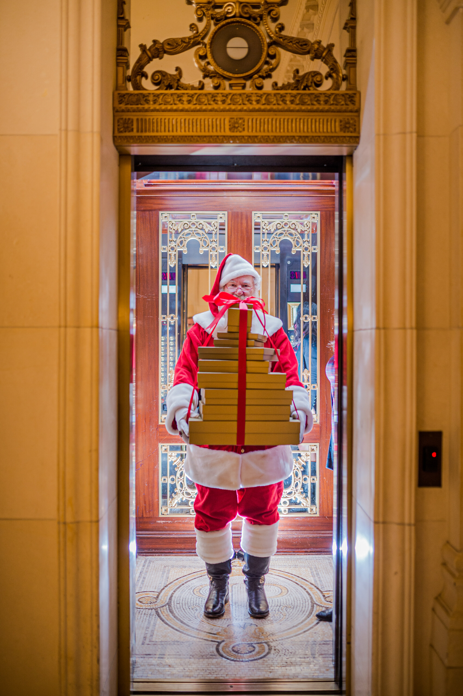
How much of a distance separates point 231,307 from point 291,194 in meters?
1.39

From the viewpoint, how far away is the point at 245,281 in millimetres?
2227

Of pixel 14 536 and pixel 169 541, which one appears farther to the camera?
pixel 169 541

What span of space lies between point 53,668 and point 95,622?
0.21 metres

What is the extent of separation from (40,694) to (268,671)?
887 mm

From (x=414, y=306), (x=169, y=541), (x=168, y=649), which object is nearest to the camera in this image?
(x=414, y=306)

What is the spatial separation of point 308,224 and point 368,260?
148cm

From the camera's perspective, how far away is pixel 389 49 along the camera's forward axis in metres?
1.47

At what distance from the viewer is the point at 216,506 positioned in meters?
2.16

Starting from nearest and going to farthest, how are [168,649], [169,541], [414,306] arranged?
[414,306] → [168,649] → [169,541]

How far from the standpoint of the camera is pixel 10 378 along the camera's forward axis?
1510 millimetres

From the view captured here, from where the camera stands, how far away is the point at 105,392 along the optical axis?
158 centimetres

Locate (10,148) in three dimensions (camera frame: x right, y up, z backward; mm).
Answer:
(-723, 654, -1505)

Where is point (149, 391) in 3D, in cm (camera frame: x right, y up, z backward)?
(-54, -29, -301)

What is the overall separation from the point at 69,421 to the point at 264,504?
1.13m

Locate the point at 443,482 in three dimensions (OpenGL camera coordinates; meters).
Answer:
(0.70, -0.45, -1.53)

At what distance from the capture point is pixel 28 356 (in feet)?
4.94

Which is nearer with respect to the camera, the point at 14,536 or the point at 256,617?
the point at 14,536

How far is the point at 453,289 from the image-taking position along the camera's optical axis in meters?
1.51

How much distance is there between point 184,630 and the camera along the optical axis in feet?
7.11

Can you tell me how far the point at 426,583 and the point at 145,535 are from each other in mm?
1972

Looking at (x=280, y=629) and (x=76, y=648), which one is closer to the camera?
(x=76, y=648)

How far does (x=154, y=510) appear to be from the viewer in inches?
119
